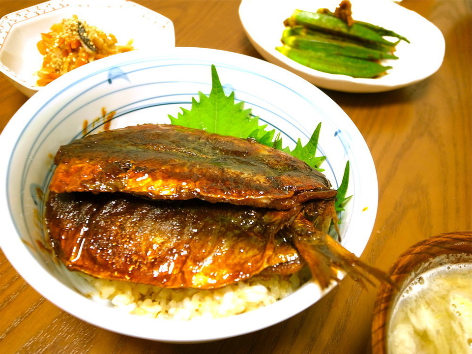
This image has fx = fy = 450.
what is distance of the surface at (290, 50) to the camera
Measure in centimeters.
35.8
Depth of the surface at (211, 28) from the viewer, in centimeters?
38.2
Estimate the camera's range to the glazed fish fillet at (185, 167). Measure in centimeters.
19.0
Assess if the white rice is at a larger distance from the camera than the green okra at (332, 46). (yes/no)
No
Does the gap between the lens and the orange kimchi-like side dish at (73, 48) exceed 60 cm? (yes/no)
No
Find the real distance, not the image one, between the white rice at (195, 297) and the green okra at (332, 46). Measure in centimeters.
25.1
Report the depth value at the surface at (308, 294). Measure in centimeters.
17.0
